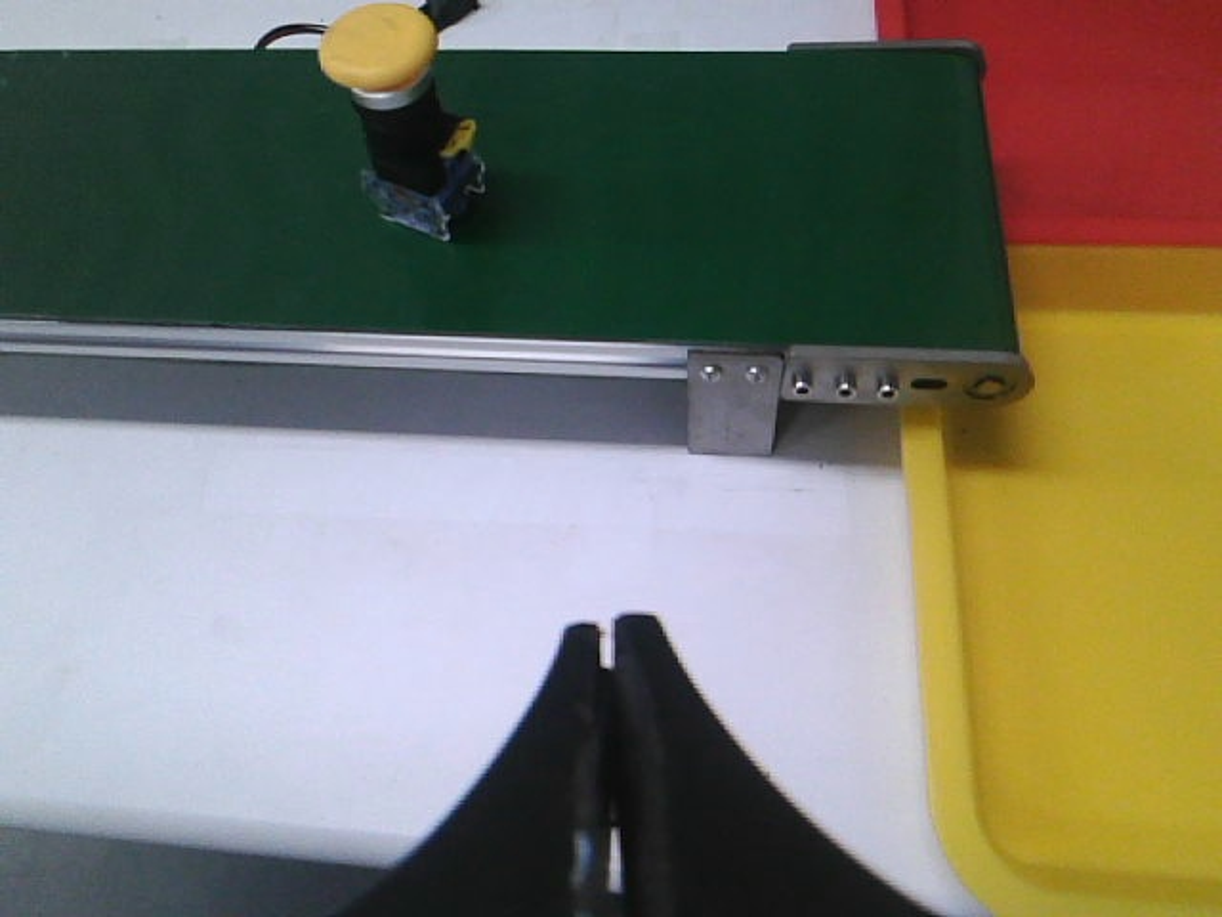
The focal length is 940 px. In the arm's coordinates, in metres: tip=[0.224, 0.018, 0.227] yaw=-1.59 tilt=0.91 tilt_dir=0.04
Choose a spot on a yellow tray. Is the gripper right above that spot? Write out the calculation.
Yellow tray: at (1066, 507)
Spot straight below the gripper: (687, 891)
Gap right in the picture ~ 0.149 m
Gap up in the picture ~ 0.127 m
Picture right, in the arm's axes = (cos(yaw), sin(yaw)) = (cos(-1.59), sin(-1.59)) = (-0.019, -1.000)
Picture up, in the arm's axes = (-sin(yaw), cos(yaw)) = (1.000, -0.019)
Move = gap right * picture right + gap up * picture up = 0.149 * (-0.019, -1.000) + 0.127 * (1.000, -0.019) = (0.124, -0.151) m
Goal = tip + move = (0.224, 0.018) + (0.124, -0.151) = (0.348, -0.133) m
Length of the move = sqrt(0.124**2 + (-0.151)**2) = 0.195 m
Lined up (within 0.02 m)? 0.195 >= 0.02, so no
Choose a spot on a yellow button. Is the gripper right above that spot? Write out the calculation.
Yellow button: at (379, 46)
Spot straight below the gripper: (687, 891)
Gap right in the picture ~ -0.078 m
Gap up in the picture ~ 0.231 m
Picture right, in the arm's axes = (cos(yaw), sin(yaw)) = (cos(-1.59), sin(-1.59)) = (-0.019, -1.000)
Picture up, in the arm's axes = (-sin(yaw), cos(yaw)) = (1.000, -0.019)
Move = gap right * picture right + gap up * picture up = -0.078 * (-0.019, -1.000) + 0.231 * (1.000, -0.019) = (0.232, 0.074) m
Goal = tip + move = (0.224, 0.018) + (0.232, 0.074) = (0.456, 0.092) m
Length of the move = sqrt(0.232**2 + 0.074**2) = 0.244 m
Lined up (within 0.02 m)? 0.244 >= 0.02, so no
